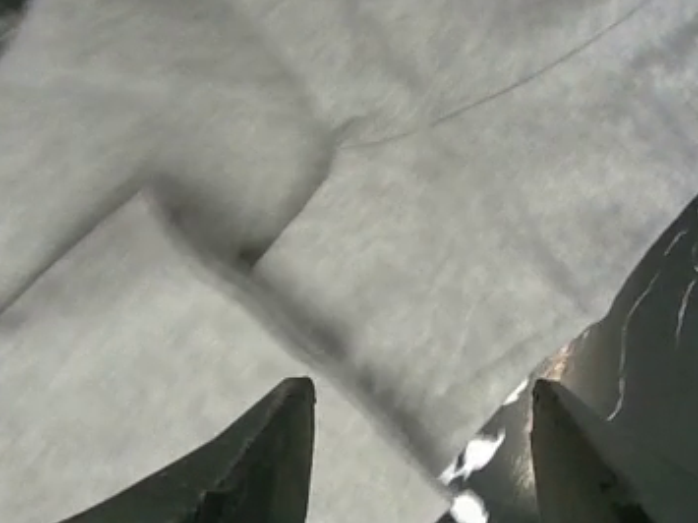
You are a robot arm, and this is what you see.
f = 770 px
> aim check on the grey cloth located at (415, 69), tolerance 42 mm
yes
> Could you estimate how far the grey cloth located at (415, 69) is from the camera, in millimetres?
260 mm
